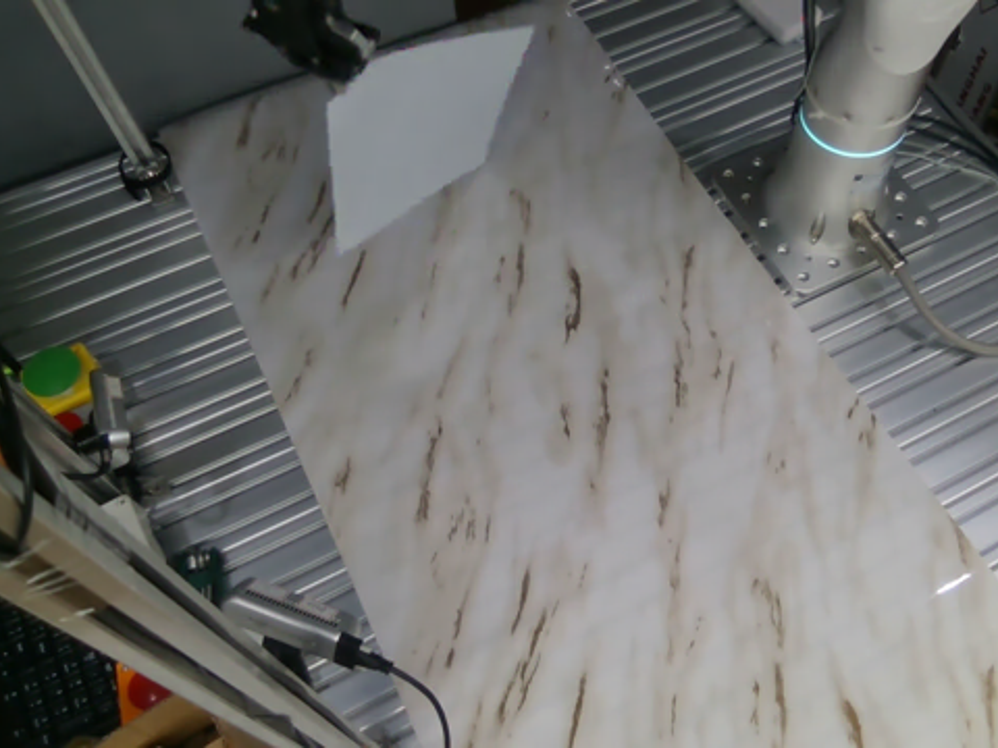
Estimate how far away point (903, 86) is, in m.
0.999
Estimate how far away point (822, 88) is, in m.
1.039
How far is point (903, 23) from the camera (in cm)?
90.9
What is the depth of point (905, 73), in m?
0.982
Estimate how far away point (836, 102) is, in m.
1.033
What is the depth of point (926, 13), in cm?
90.6
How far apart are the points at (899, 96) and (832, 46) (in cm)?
8.9
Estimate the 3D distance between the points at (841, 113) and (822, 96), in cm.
2.8
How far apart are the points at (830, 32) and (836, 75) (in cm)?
4.5
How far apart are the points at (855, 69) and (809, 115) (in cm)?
10.3
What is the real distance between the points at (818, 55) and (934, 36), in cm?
13.2
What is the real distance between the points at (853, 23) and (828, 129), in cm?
13.9
